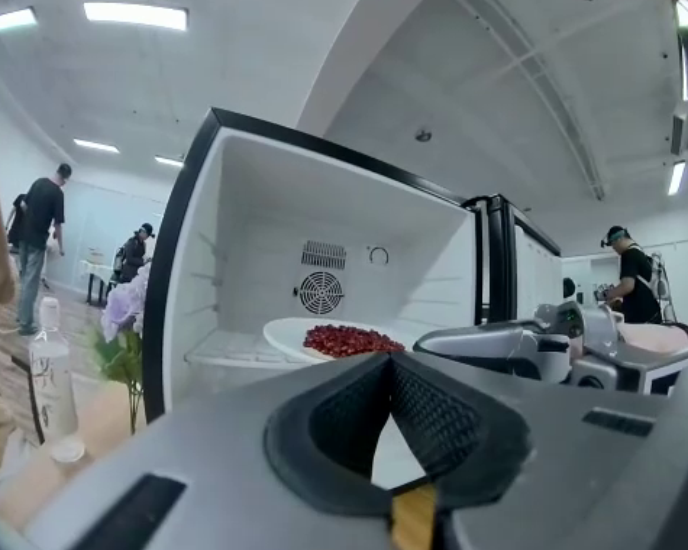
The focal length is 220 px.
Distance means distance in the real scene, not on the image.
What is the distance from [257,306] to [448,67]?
2757 mm

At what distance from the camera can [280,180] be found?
0.267 metres

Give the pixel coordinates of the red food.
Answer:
(349, 342)

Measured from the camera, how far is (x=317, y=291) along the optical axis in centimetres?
41.8

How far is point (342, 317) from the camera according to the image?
1.447ft

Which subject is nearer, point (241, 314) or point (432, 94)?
point (241, 314)

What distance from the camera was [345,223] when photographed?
42.1 centimetres

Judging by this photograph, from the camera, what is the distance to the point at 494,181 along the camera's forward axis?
3.148 metres

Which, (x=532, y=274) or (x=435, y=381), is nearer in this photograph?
(x=435, y=381)

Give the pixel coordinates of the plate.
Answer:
[291, 336]

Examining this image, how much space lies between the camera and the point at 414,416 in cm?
8.7

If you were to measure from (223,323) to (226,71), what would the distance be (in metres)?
2.805

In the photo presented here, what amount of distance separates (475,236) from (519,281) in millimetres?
99

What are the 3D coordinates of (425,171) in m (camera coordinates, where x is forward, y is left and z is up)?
(3.242, -1.337, 1.749)

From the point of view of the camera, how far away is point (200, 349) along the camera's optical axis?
24.3cm

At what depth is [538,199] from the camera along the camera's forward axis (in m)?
3.250

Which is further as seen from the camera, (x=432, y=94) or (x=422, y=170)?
(x=422, y=170)

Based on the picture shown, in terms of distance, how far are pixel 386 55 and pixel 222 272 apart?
8.491 feet

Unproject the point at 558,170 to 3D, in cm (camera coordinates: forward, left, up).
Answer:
(239.4, -365.8, 175.8)
